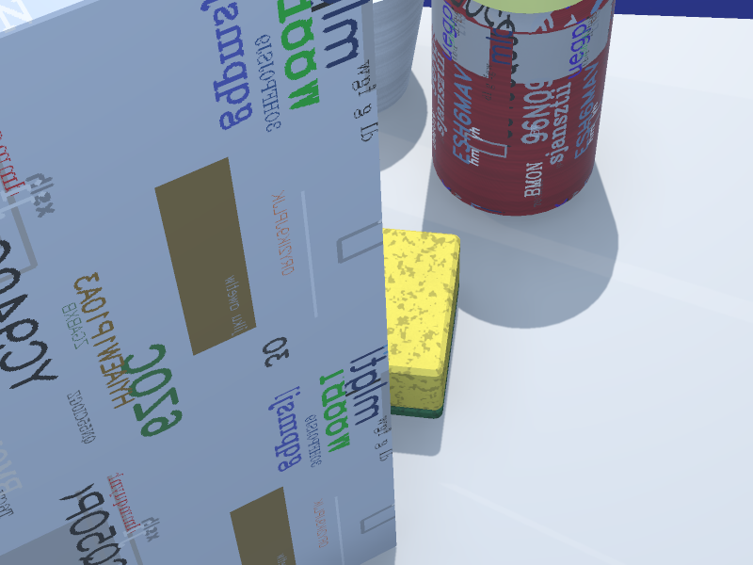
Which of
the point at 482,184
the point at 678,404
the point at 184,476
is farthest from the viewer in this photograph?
the point at 482,184

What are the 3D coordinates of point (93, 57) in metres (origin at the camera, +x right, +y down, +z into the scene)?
(-0.061, -0.049, 0.331)

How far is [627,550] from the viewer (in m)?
0.592

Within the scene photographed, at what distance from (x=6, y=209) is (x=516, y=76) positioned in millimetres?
302

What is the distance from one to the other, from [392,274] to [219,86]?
0.278 metres

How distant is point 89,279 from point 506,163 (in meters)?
0.302

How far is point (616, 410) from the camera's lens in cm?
62.9

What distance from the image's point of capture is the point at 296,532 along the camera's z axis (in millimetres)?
544

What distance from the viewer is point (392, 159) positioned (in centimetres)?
71.2

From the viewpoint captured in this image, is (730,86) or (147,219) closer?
(147,219)

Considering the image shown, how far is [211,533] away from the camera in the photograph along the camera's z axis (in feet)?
1.684

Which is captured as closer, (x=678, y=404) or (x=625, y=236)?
(x=678, y=404)

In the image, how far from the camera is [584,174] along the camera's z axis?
0.684 meters

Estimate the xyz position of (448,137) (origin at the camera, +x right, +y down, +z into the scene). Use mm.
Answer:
(31, -63, 664)

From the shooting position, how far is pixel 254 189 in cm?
39.2

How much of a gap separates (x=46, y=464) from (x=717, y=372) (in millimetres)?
311

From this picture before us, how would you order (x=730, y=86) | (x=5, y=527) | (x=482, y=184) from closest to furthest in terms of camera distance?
(x=5, y=527)
(x=482, y=184)
(x=730, y=86)

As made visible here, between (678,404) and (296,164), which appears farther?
(678,404)

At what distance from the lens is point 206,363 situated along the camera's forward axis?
43.9 cm

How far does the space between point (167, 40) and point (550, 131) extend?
32.3 centimetres

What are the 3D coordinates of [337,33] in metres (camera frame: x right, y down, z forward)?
(-0.009, -0.059, 0.364)

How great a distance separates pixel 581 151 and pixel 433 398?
5.20 inches

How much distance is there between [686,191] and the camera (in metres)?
0.695
